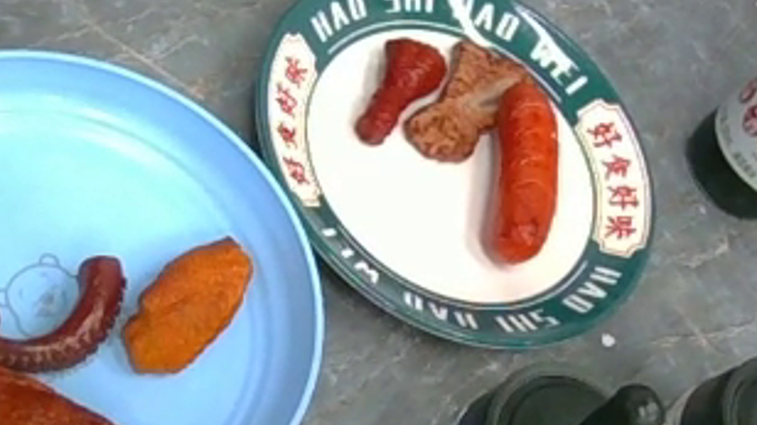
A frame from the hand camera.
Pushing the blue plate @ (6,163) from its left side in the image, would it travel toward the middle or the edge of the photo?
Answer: the middle
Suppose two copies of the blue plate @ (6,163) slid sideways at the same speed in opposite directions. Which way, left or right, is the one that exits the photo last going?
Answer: right
